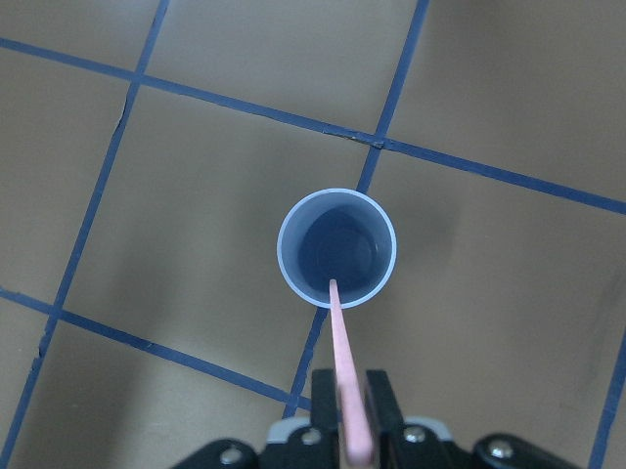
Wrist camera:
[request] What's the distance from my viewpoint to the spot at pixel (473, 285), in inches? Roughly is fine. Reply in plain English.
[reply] The depth is 15 in.
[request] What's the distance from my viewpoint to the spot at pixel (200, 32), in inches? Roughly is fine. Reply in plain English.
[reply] The depth is 17 in.
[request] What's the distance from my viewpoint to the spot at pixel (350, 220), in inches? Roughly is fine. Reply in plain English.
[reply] The depth is 15 in.
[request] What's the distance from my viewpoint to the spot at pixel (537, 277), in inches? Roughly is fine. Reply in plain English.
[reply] The depth is 15 in.
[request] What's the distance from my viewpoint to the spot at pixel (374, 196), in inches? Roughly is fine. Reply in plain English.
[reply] The depth is 16 in.
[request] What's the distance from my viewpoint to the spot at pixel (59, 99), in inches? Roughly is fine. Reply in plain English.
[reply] The depth is 18 in.
